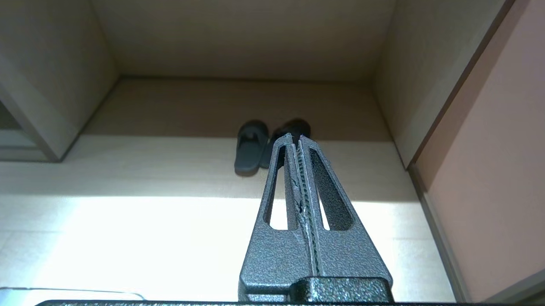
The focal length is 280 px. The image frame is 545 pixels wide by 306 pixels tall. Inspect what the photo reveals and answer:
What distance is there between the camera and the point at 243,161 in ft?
2.992

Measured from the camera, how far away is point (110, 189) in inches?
33.89

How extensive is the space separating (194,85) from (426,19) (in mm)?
902

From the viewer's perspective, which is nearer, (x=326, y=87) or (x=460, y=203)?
(x=460, y=203)

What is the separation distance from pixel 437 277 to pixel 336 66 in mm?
884

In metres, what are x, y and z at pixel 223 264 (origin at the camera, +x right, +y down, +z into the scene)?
(-0.126, 0.286, 0.717)

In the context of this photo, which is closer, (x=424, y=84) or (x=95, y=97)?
(x=424, y=84)

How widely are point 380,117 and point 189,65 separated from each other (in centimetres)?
84.1

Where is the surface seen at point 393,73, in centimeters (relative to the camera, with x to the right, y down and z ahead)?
(45.1, -29.9, 103.8)

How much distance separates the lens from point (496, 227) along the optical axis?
1.885 feet

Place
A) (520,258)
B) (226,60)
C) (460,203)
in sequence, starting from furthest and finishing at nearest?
(226,60), (460,203), (520,258)

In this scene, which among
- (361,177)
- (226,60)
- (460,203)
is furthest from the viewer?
(226,60)

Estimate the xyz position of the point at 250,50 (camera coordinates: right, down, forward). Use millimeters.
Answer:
(-93, -431, 1174)

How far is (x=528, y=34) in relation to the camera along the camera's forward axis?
0.505 metres

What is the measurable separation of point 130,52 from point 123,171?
0.573 metres

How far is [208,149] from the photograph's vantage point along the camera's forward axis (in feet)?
3.214

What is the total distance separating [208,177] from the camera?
35.27 inches

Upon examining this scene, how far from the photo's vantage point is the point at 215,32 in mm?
1120

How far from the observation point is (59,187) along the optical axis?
86.2 cm

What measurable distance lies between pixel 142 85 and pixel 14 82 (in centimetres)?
50.5

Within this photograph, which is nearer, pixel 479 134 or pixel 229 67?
pixel 479 134

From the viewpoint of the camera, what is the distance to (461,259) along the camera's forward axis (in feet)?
2.228

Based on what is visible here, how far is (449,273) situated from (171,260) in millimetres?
716
